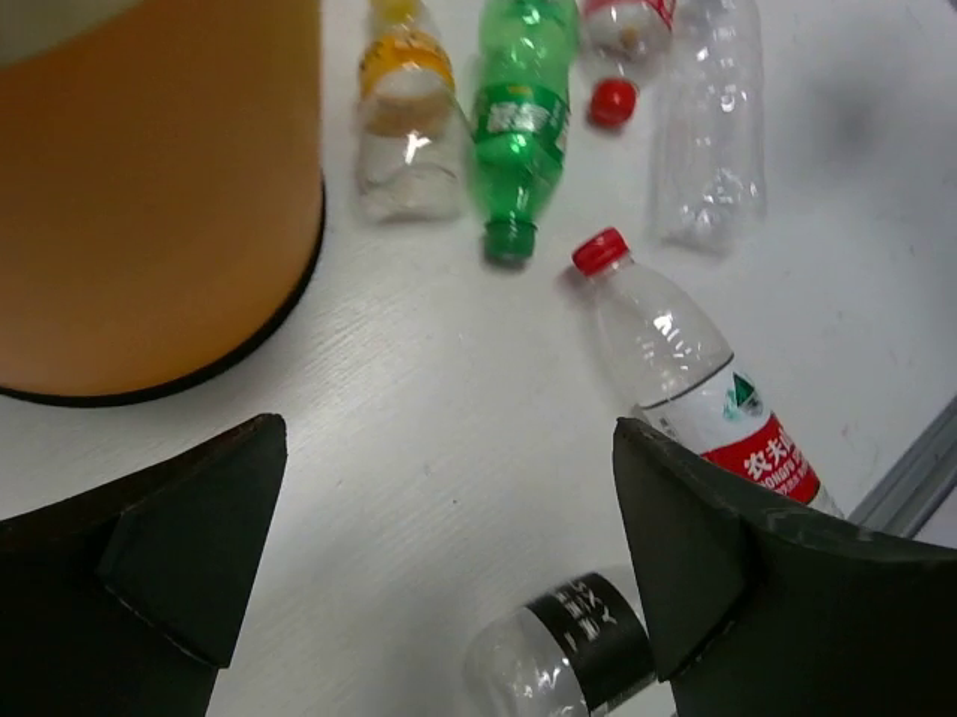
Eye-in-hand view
Prompt: In the camera's view, which way would the black strip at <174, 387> need to slide to line up with the green bottle at <530, 36>: left or right?
Response: right

Prompt: Would a small rightward shift of the gripper, as seen by the wrist camera, take it away from or toward the black strip?
Response: away from

